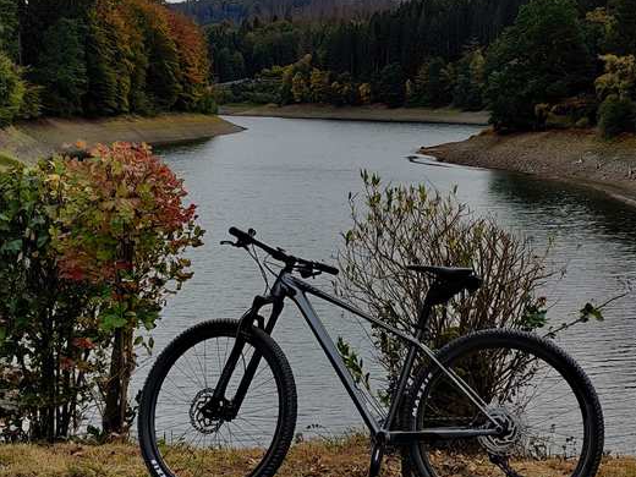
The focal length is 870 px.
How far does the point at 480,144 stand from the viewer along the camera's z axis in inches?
2542

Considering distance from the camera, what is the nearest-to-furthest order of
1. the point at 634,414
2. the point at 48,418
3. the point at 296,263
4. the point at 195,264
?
the point at 296,263, the point at 48,418, the point at 634,414, the point at 195,264

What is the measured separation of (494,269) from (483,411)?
2744mm

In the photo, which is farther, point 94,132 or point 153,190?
point 94,132

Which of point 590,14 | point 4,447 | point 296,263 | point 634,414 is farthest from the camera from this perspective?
point 590,14

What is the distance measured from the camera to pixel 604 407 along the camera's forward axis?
12184 millimetres

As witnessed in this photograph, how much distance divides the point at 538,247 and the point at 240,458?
2227 centimetres

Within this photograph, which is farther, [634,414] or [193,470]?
[634,414]

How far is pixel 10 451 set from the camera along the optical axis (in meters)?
5.87

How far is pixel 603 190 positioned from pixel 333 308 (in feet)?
102

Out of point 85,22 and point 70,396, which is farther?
point 85,22

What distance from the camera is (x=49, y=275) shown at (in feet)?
23.2

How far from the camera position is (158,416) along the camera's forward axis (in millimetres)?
6860

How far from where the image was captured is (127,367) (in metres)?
7.37

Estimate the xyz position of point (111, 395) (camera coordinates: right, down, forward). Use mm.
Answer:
(-1730, 1324, 7422)

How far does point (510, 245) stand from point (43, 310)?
3.81m

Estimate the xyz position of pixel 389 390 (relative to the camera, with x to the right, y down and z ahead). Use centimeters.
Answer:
(51, 108, 615)

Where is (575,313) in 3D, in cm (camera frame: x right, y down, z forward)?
(542, 158, 1797)

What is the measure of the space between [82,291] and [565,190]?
40.9 meters

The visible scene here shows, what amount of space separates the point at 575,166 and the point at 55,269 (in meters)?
49.1

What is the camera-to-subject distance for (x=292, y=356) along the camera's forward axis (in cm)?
1419

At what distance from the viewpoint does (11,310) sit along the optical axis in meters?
7.00

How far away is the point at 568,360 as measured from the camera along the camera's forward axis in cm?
431
